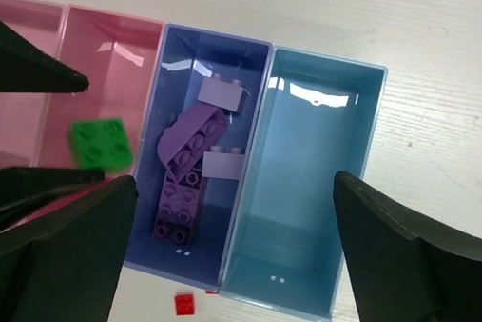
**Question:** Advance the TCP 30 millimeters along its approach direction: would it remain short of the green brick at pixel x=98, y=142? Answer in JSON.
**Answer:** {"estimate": true}

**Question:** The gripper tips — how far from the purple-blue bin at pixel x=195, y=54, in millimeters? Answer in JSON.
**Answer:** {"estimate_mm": 189}

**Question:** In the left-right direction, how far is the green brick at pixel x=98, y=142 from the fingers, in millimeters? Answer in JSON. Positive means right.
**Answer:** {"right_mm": -84}

